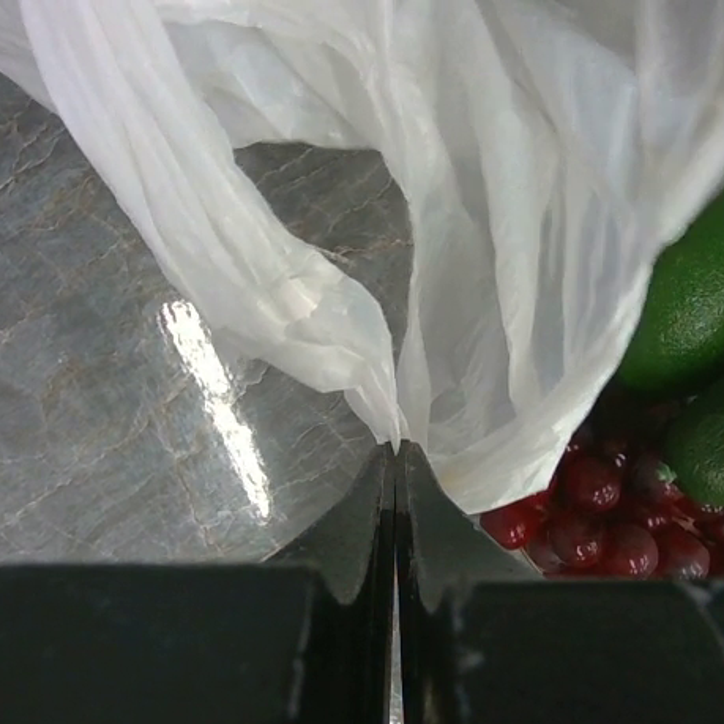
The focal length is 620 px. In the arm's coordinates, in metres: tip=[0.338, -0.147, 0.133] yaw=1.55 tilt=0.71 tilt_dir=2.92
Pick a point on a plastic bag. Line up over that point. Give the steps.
Plastic bag: at (554, 138)
Spot straight below the gripper: (351, 371)
Gap right in the picture: about 0.047 m
Gap up in the picture: about 0.079 m
Picture right, in the arm's axes = (cos(yaw), sin(yaw)) = (cos(1.55), sin(1.55)) = (0.021, 1.000)
Picture up, in the arm's axes = (-sin(yaw), cos(yaw)) = (-1.000, 0.021)
Move = gap right * picture right + gap up * picture up = 0.047 * (0.021, 1.000) + 0.079 * (-1.000, 0.021) = (-0.078, 0.049) m
Goal = tip + move = (0.338, -0.147) + (-0.078, 0.049) = (0.260, -0.098) m
Length of the move = sqrt((-0.078)^2 + 0.049^2) = 0.092 m
Lined up before the move (within 0.02 m)? 0.092 >= 0.02, so no
